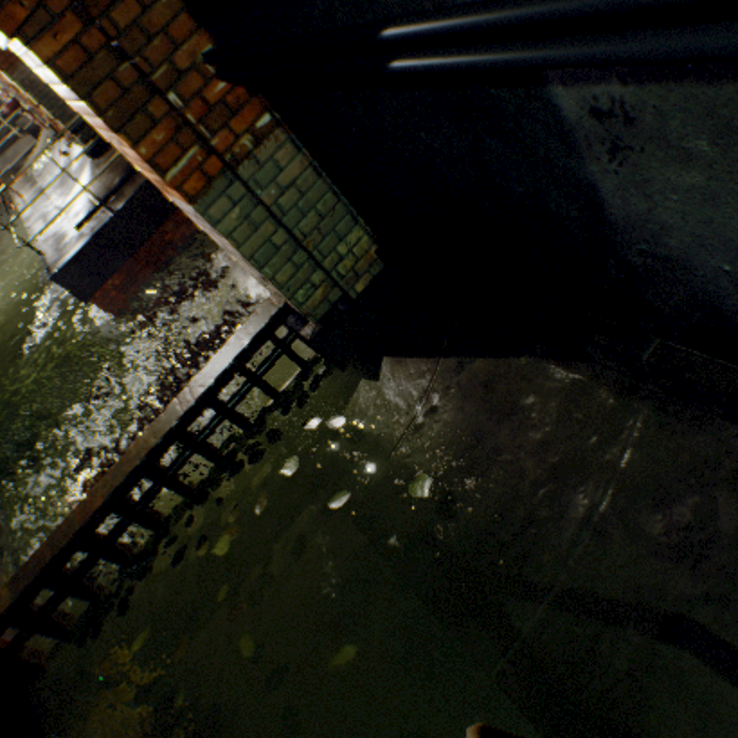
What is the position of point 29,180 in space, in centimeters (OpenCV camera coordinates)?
(-986, -553, 1760)

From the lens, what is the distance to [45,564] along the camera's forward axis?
3.80 meters

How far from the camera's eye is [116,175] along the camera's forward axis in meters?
11.0

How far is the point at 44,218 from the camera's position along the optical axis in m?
13.1

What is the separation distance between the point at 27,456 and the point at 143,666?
18.8 meters

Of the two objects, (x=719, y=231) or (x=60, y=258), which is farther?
(x=60, y=258)

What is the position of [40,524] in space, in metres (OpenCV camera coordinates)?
(-2.91, 1.39, 5.41)

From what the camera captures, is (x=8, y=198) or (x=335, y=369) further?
(x=8, y=198)

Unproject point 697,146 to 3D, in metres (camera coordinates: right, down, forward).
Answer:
(0.78, -0.52, 1.29)

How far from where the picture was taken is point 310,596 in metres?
3.40

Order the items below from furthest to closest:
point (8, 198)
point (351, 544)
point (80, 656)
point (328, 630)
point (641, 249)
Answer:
point (8, 198), point (80, 656), point (351, 544), point (328, 630), point (641, 249)

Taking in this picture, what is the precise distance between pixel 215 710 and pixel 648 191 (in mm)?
3427

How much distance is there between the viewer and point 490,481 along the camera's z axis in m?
2.89

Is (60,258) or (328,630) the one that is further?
(60,258)

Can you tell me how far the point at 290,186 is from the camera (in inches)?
130

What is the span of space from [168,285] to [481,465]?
30.7 ft

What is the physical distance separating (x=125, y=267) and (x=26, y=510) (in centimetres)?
586

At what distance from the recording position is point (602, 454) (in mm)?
2459

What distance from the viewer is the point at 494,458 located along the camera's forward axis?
2.92m

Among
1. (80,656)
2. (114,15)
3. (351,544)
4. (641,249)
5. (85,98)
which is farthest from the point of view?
(80,656)

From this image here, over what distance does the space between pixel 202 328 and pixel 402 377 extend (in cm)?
296

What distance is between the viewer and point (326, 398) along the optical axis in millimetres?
4080

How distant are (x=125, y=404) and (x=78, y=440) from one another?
2034mm
